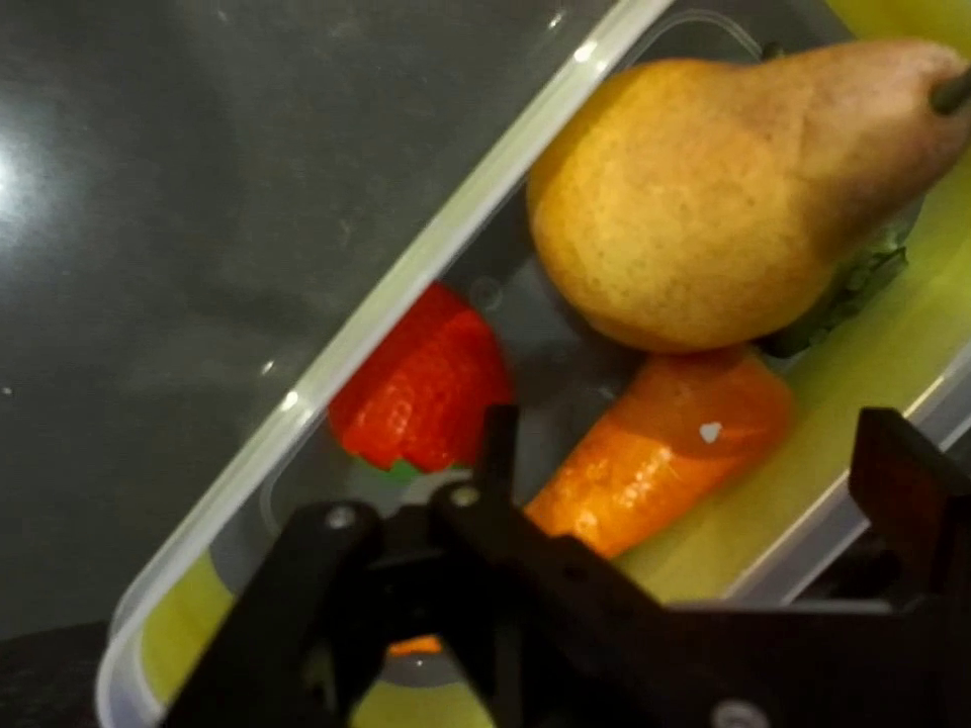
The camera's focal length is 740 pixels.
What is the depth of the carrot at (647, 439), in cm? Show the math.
Real size ≈ 3.3 cm
Edge pixels: (612, 407), (708, 495)
Size in pixels = √((708 - 612)² + (495 - 407)²) = 130 px
Depth = focal length · real size / size in pixels = 740 · 3.3 / 130 = 18.8 cm
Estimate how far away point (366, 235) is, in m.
0.195
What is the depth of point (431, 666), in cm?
22.7
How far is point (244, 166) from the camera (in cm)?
18.5
